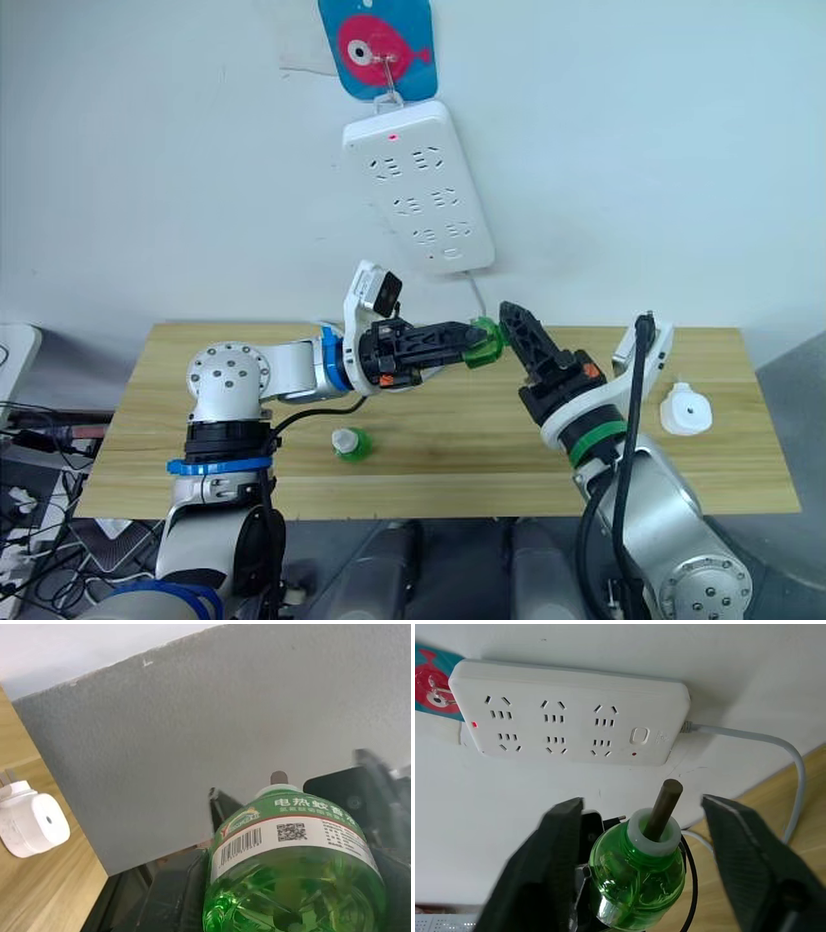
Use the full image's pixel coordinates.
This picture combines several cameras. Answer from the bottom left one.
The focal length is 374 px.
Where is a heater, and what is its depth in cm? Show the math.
Location: (29, 820)
Edges: (10, 782), (45, 852)
Span in the image = √((45 − 10)² + (852 − 782)²) = 78 px
Actual span ≈ 7.4 cm
Distance from the camera = focal length × actual span / span in the image = 374 × 7.4 / 78 = 35.5 cm
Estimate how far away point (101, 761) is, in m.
0.704
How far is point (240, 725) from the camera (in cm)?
71.6
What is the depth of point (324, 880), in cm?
8.0
